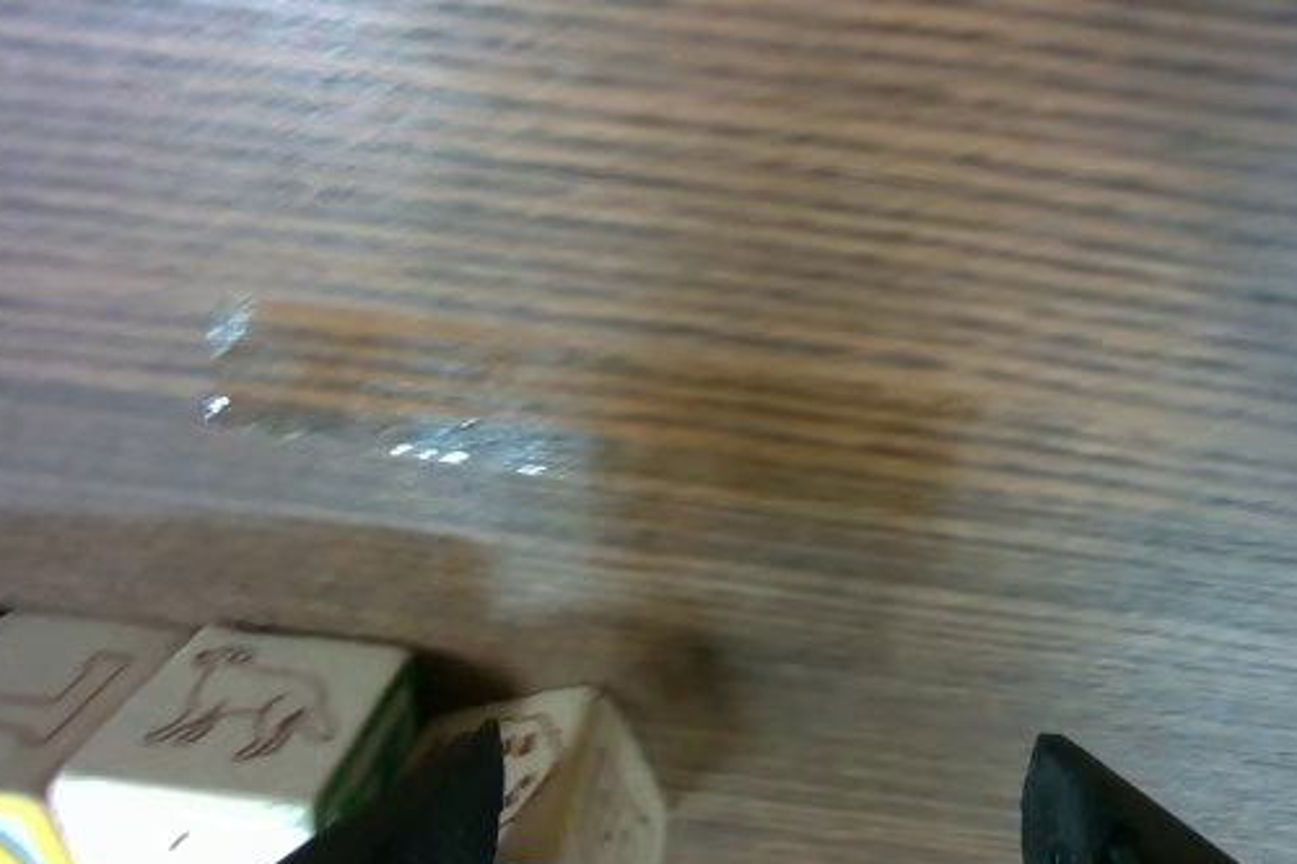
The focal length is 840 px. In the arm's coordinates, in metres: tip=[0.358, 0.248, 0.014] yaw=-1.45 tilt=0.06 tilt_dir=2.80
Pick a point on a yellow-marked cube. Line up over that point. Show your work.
Yellow-marked cube: at (40, 673)
Spot straight below the gripper: (766, 639)
Offset right in the image ≈ -0.097 m
Offset up in the image ≈ -0.001 m
Image right, in the arm's axes = (cos(yaw), sin(yaw)) = (cos(-1.45), sin(-1.45)) = (0.121, -0.993)
Image up, in the arm's axes = (-sin(yaw), cos(yaw)) = (0.993, 0.121)
Move = offset right * image right + offset up * image up = -0.097 * (0.121, -0.993) + (-0.001) * (0.993, 0.121) = (-0.013, 0.096) m
Target = tip + move = (0.358, 0.248) + (-0.013, 0.096) = (0.345, 0.344) m
Distance to move = sqrt((-0.013)^2 + 0.096^2) = 0.097 m
Lined up before the move (within 0.02 m)? 0.097 >= 0.02, so no
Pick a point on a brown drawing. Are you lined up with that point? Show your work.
Brown drawing: at (242, 688)
Spot straight below the gripper: (766, 639)
Offset right in the image ≈ -0.069 m
Offset up in the image ≈ -0.002 m
Image right, in the arm's axes = (cos(yaw), sin(yaw)) = (cos(-1.45), sin(-1.45)) = (0.121, -0.993)
Image up, in the arm's axes = (-sin(yaw), cos(yaw)) = (0.993, 0.121)
Move = offset right * image right + offset up * image up = -0.069 * (0.121, -0.993) + (-0.002) * (0.993, 0.121) = (-0.010, 0.068) m
Target = tip + move = (0.358, 0.248) + (-0.010, 0.068) = (0.348, 0.316) m
Distance to move = sqrt((-0.010)^2 + 0.068^2) = 0.069 m
Lined up (within 0.02 m)? 0.069 >= 0.02, so no
